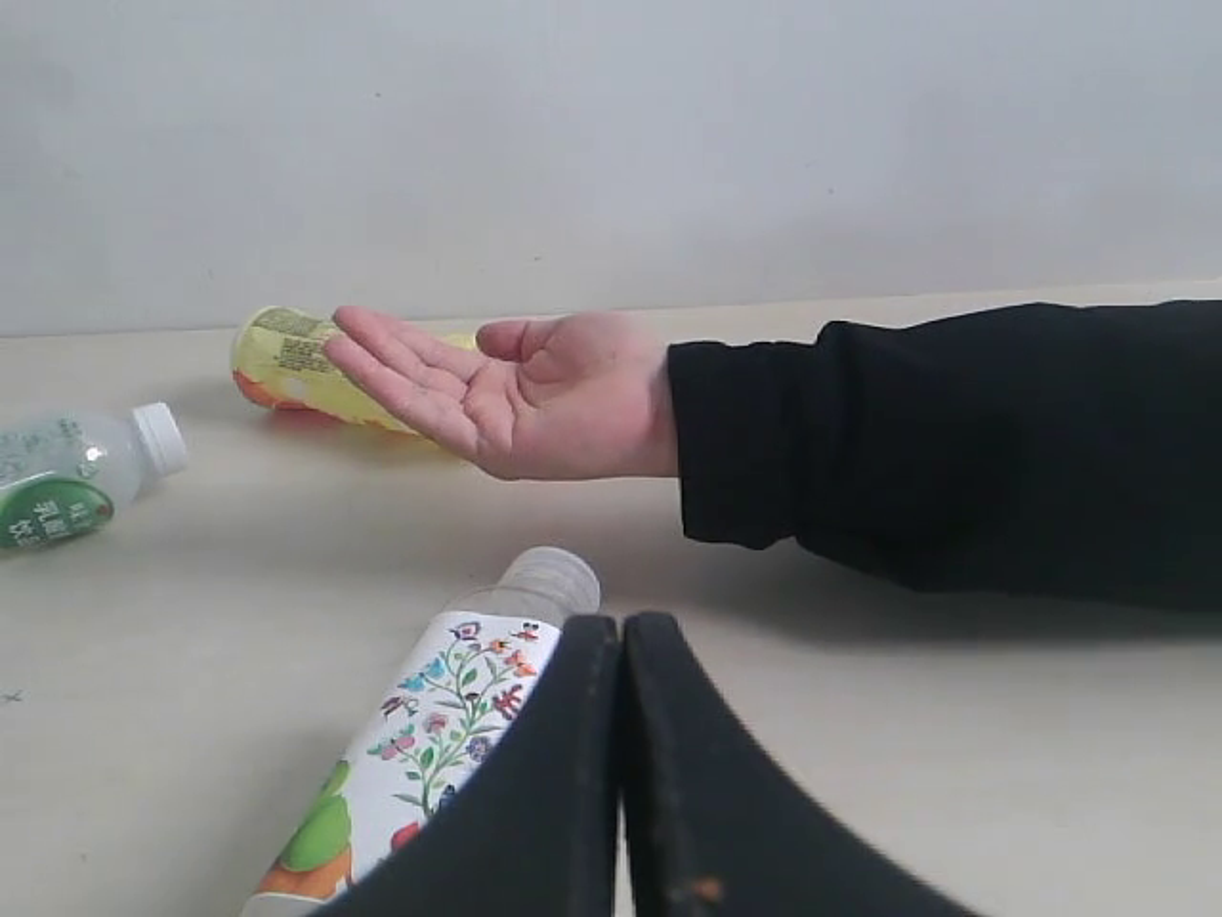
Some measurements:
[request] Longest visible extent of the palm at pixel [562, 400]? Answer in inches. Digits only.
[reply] 4.8
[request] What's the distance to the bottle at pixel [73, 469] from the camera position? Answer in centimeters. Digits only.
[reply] 47.7
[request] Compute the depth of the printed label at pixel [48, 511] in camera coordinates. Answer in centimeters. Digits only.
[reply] 46.8
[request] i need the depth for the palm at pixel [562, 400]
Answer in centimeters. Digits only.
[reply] 36.7
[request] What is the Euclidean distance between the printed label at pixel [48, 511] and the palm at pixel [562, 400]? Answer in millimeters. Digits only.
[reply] 282
